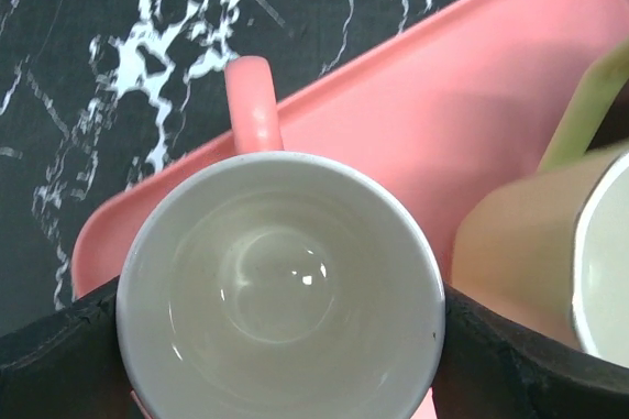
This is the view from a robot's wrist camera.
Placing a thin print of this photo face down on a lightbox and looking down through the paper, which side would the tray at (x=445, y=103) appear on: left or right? left
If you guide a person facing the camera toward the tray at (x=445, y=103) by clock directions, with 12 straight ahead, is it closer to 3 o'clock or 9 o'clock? 9 o'clock
